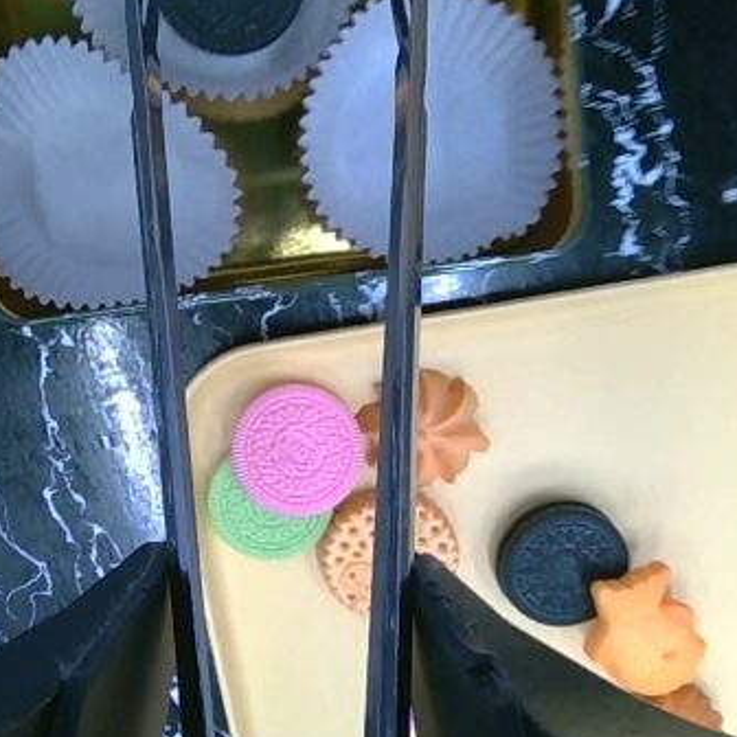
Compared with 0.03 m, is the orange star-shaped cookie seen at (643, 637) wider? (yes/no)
Yes

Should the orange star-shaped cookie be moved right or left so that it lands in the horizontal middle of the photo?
Left

